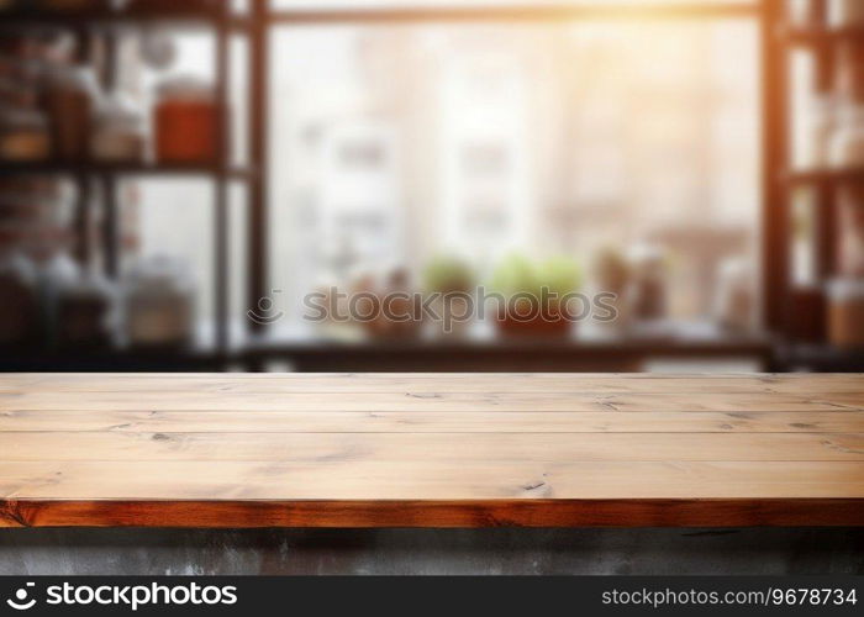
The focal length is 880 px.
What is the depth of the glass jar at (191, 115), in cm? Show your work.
Endpoints: (186, 78), (186, 162)
Real size ~ 19.4 cm
Apparent size = 162 - 78 = 84 px
Depth = focal length * real size / apparent size = 880 * 19.4 / 84 = 203.2 cm
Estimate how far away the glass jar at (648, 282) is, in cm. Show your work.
Endpoints: (648, 246), (649, 319)
Real size ~ 17.5 cm
Apparent size = sqrt((649 - 648)**2 + (319 - 246)**2) = 73 px
Depth = focal length * real size / apparent size = 880 * 17.5 / 73 = 211.0 cm
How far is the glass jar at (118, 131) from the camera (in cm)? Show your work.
Endpoints: (117, 92), (117, 161)
Real size ~ 15.5 cm
Apparent size = 161 - 92 = 69 px
Depth = focal length * real size / apparent size = 880 * 15.5 / 69 = 197.7 cm
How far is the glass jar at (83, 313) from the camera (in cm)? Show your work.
Endpoints: (83, 273), (83, 351)
Real size ~ 17.4 cm
Apparent size = 351 - 273 = 78 px
Depth = focal length * real size / apparent size = 880 * 17.4 / 78 = 196.3 cm
